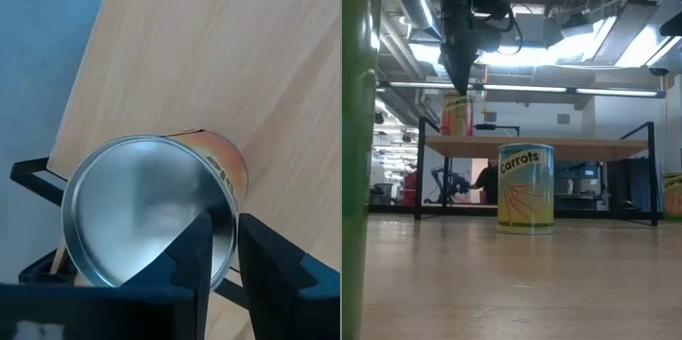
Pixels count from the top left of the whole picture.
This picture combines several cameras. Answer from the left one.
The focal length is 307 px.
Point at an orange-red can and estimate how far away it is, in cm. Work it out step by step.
Position in the image: (141, 212)
Edges: (62, 205), (236, 211)
Apparent size = sqrt((236 - 62)^2 + (211 - 205)^2) = 174 px
True size: about 7.0 cm
Depth = focal length * true size / apparent size = 307 * 7.0 / 174 = 12.4 cm
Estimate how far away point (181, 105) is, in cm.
20.0
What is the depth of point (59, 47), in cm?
130.4
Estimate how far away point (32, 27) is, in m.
1.318
